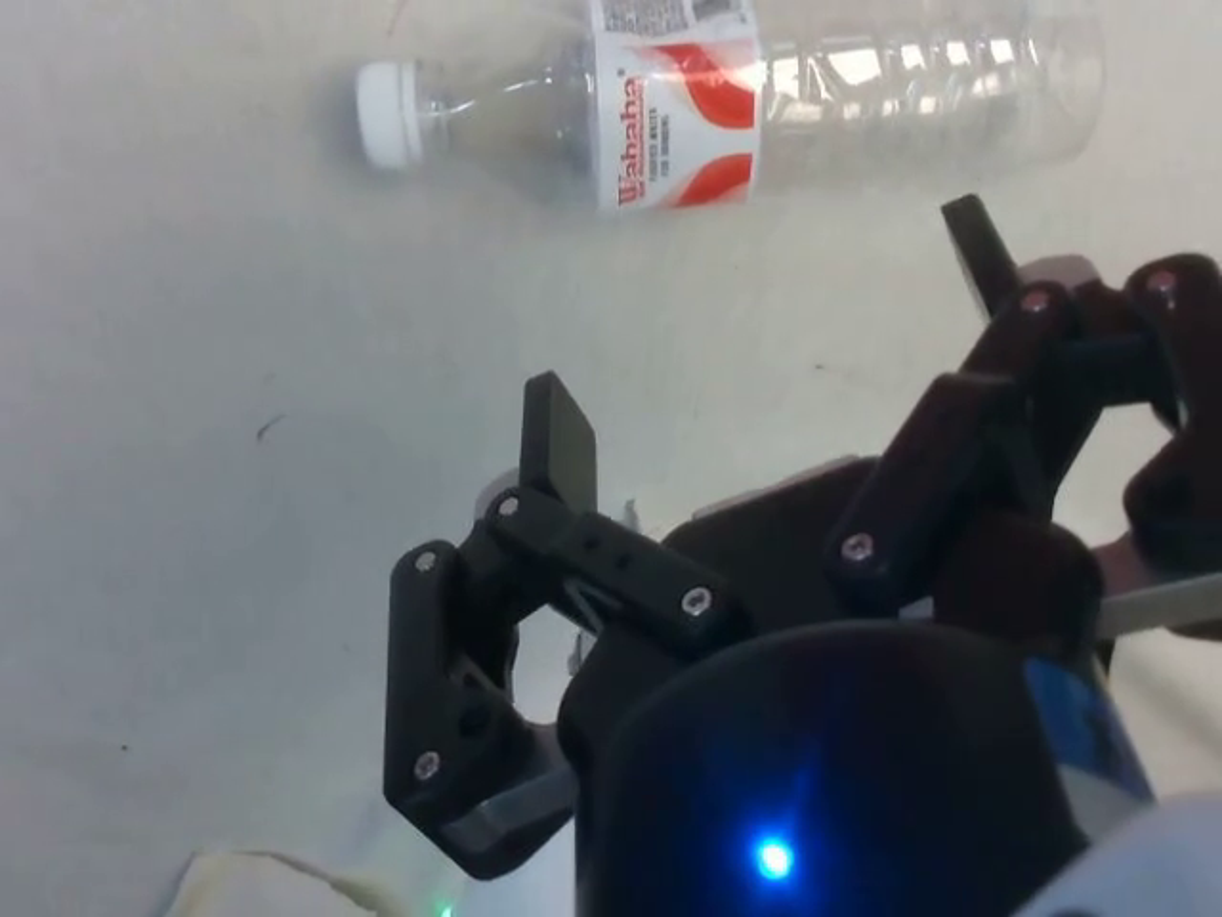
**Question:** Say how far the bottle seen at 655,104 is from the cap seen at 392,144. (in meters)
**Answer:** About 0.083 m

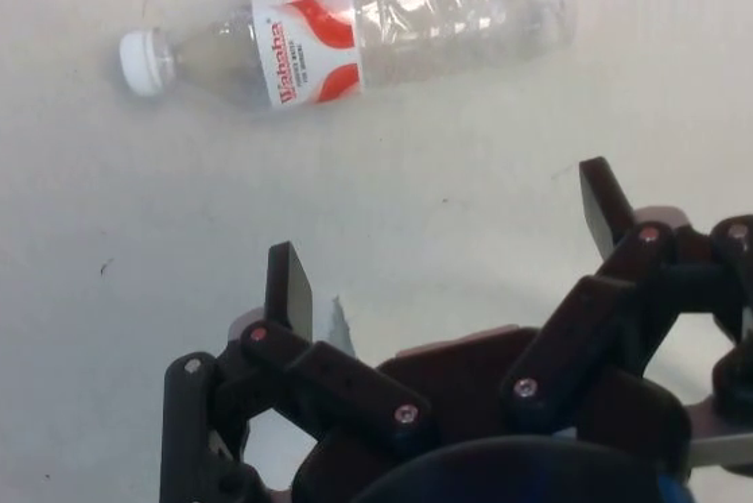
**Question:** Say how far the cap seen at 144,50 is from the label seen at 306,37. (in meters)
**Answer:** About 0.085 m

